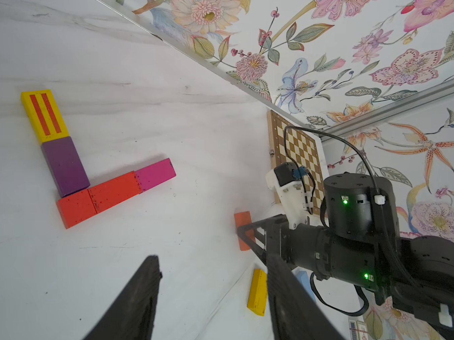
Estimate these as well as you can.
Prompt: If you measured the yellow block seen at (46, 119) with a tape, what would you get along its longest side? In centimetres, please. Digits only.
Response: 5.6

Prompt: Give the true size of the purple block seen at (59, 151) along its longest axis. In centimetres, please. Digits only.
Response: 6.0

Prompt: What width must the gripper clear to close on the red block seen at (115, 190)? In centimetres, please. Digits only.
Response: 2.9

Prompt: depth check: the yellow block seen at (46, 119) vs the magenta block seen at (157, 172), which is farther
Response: magenta block

